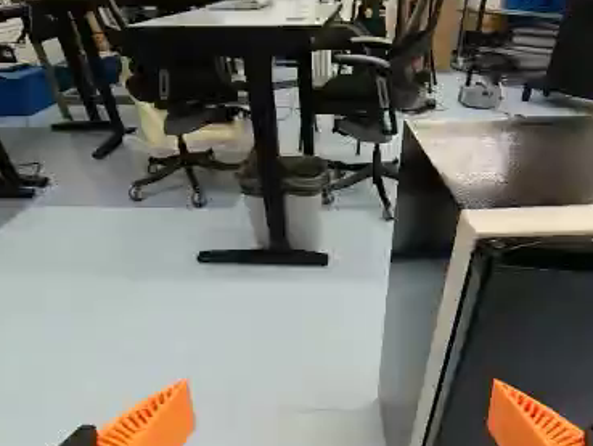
(1) Depth check: which is nearer the camera, pixel [468, 171] or pixel [39, 132]?
Solution: In the comparison between pixel [468, 171] and pixel [39, 132], the closer to the camera is pixel [468, 171].
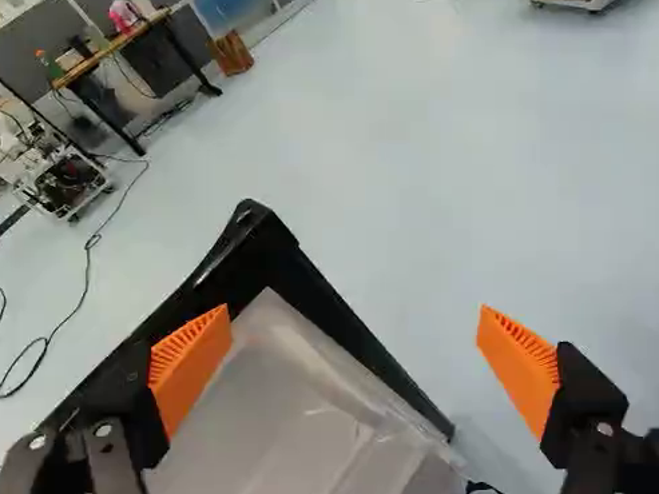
(2) Depth check: which is nearer the camera, pixel [628, 162] or pixel [123, 175]?
Solution: In the comparison between pixel [628, 162] and pixel [123, 175], the closer to the camera is pixel [628, 162].
